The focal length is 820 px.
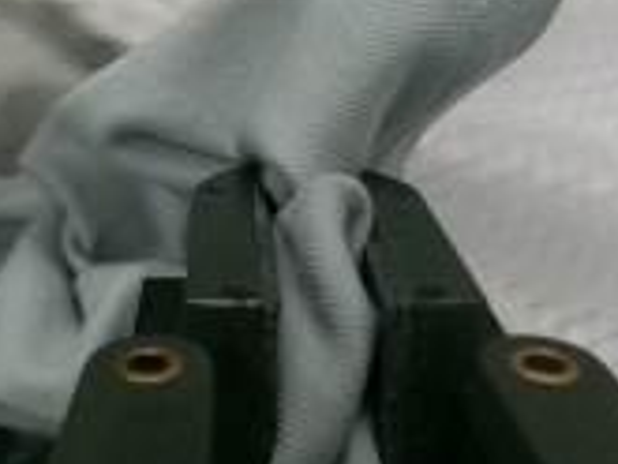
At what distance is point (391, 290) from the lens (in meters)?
0.08

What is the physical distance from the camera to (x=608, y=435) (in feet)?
0.21

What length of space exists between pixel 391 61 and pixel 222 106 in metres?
0.02

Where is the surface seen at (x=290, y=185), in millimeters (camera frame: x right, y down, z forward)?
(-2, -6, 95)

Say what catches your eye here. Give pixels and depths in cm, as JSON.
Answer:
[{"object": "garment", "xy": [320, 50], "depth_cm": 9.3}]

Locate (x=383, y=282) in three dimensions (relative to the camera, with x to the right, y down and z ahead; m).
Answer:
(0.007, 0.005, 0.084)

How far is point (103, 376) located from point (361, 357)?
0.090 ft

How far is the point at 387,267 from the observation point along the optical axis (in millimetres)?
86

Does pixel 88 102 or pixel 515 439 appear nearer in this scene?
pixel 515 439

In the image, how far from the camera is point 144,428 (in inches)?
2.46

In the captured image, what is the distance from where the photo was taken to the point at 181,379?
0.07 meters

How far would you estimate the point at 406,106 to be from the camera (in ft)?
0.34

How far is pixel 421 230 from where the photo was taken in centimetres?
9.3

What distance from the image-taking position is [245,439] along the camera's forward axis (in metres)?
0.08
